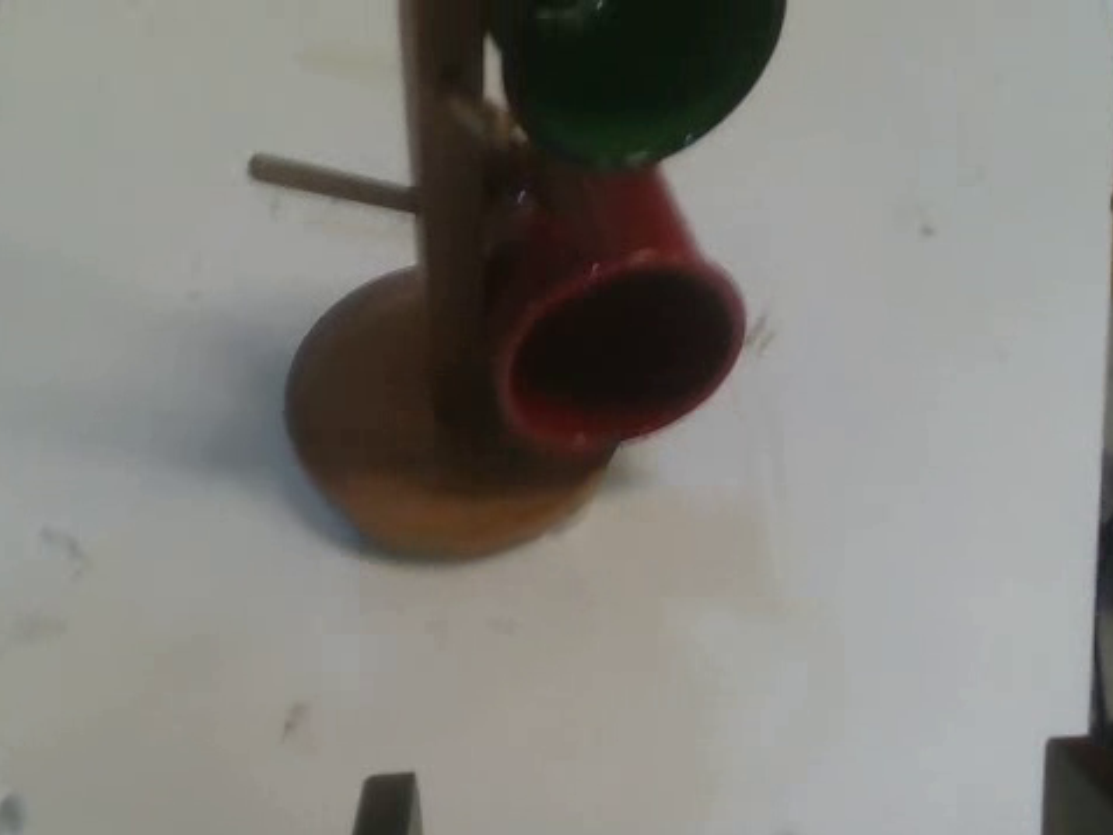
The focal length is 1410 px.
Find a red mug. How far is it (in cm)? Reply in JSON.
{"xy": [619, 327], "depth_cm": 58.5}
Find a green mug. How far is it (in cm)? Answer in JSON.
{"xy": [614, 82], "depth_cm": 46.5}
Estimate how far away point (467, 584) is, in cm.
58.9
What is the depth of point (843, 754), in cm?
55.2
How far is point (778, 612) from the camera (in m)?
0.583
